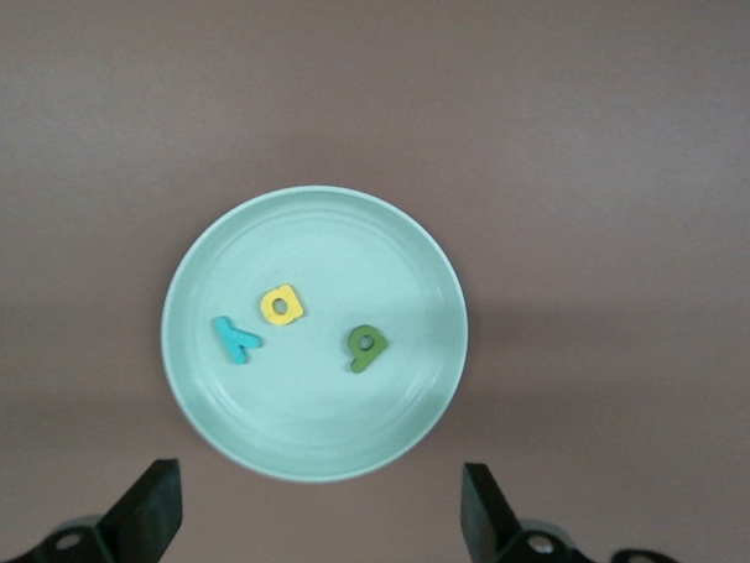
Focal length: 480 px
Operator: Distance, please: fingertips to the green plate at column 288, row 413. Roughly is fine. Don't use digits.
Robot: Eighteen centimetres.
